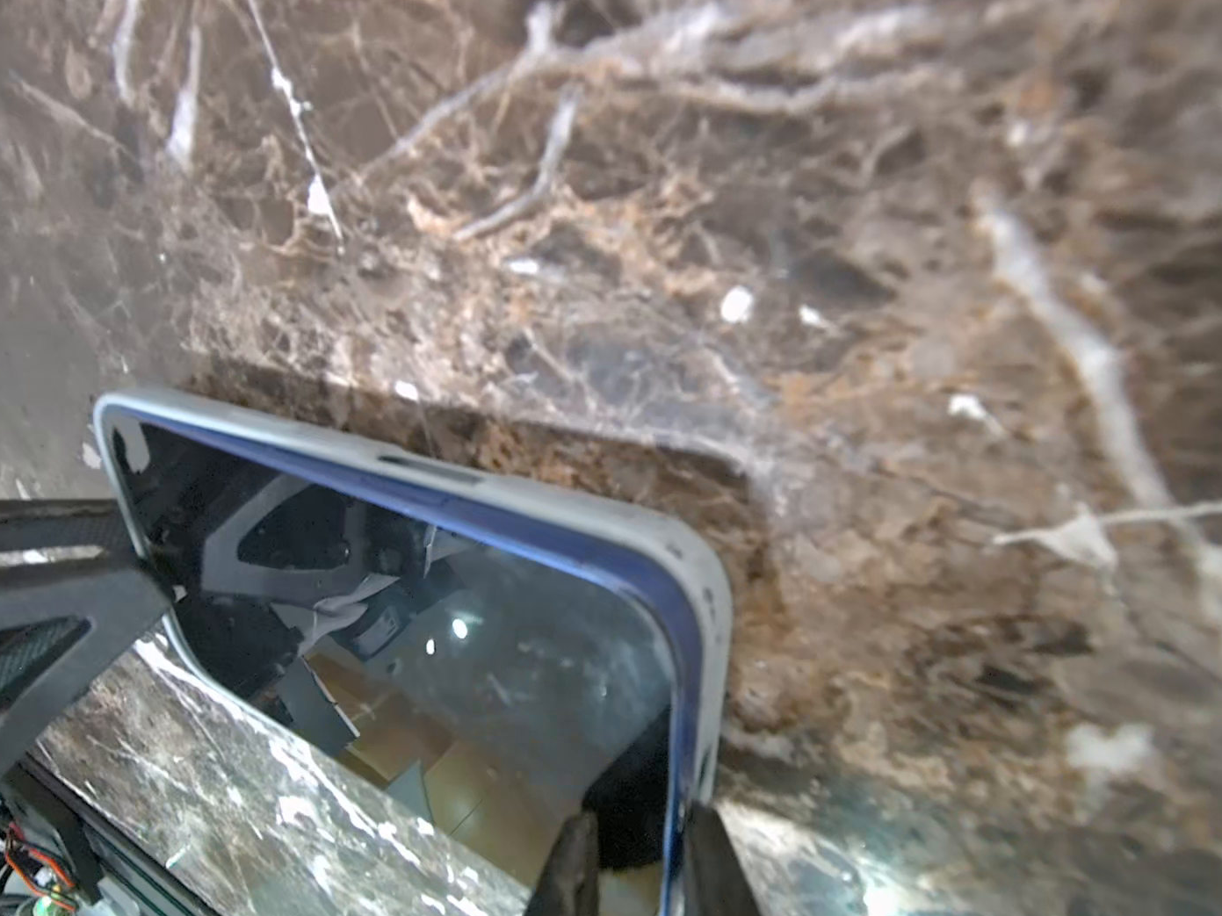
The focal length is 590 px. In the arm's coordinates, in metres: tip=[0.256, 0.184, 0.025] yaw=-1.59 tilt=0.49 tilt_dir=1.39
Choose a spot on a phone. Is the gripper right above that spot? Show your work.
Phone: at (480, 630)
Spot straight below the gripper: (650, 816)
Error right in the image ≈ -0.038 m
Error up in the image ≈ 0.020 m
Image right, in the arm's axes = (cos(yaw), sin(yaw)) = (cos(-1.59), sin(-1.59)) = (-0.019, -1.000)
Image up, in the arm's axes = (-sin(yaw), cos(yaw)) = (1.000, -0.019)
Move = error right × image right + error up × image up = -0.038 × (-0.019, -1.000) + 0.020 × (1.000, -0.019) = (0.021, 0.038) m
Target = tip + move = (0.256, 0.184) + (0.021, 0.038) = (0.277, 0.222) m
Length of the move = √(0.021² + 0.038²) = 0.043 m
Lined up (within 0.02 m)? 0.043 ≥ 0.02, so no
